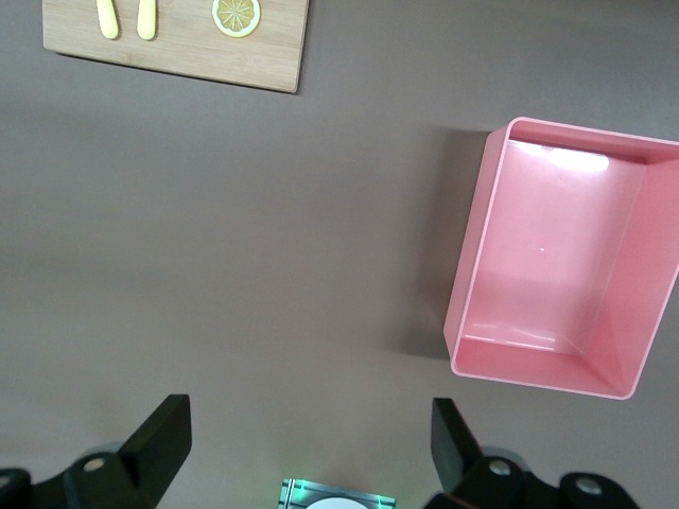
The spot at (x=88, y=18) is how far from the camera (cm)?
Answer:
Maybe 52.1 centimetres.
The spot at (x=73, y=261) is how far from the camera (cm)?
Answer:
Maybe 61.5 centimetres.
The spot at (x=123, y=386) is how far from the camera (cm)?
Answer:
Maybe 66.3 centimetres.
